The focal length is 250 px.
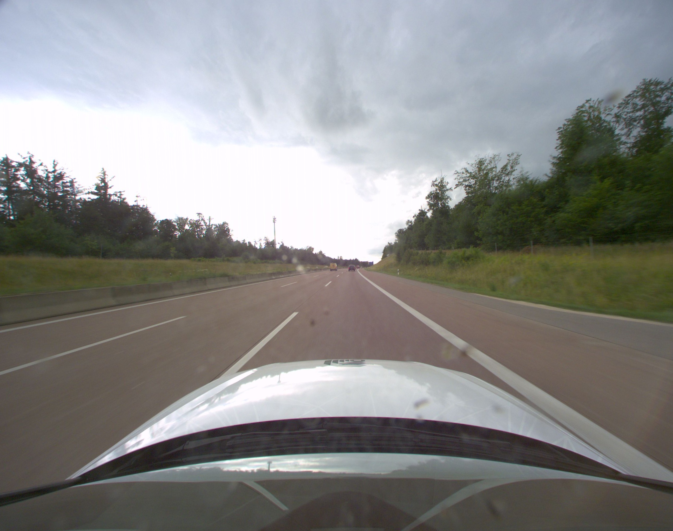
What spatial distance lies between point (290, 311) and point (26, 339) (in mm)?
6114

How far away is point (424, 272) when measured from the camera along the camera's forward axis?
105 feet

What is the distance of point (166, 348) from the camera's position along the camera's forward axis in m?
4.83

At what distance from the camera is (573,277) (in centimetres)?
1257

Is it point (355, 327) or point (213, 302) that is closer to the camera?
point (355, 327)

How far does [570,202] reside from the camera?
23.2 metres

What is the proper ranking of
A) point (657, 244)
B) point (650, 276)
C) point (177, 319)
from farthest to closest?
point (657, 244), point (650, 276), point (177, 319)

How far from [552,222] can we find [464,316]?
872 inches

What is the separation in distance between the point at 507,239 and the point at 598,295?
19477 millimetres

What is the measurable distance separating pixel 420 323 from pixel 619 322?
16.2 feet

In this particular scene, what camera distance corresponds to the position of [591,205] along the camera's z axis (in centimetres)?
2043

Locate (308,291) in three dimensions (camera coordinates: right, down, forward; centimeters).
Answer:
(-200, 167, 1557)

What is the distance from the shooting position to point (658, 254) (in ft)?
39.6

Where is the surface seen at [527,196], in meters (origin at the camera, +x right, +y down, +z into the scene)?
(20.18, -7.21, 27.21)

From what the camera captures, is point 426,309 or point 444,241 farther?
point 444,241

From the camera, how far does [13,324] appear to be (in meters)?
7.41

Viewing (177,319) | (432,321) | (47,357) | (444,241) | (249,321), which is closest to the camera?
(47,357)

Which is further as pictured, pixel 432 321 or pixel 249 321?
pixel 249 321

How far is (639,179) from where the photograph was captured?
68.5ft

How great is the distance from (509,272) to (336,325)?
15912 millimetres

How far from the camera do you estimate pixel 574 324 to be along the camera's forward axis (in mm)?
6069

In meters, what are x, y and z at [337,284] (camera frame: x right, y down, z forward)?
(-0.34, 1.65, 20.20)

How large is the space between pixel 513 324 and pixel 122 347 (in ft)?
28.3
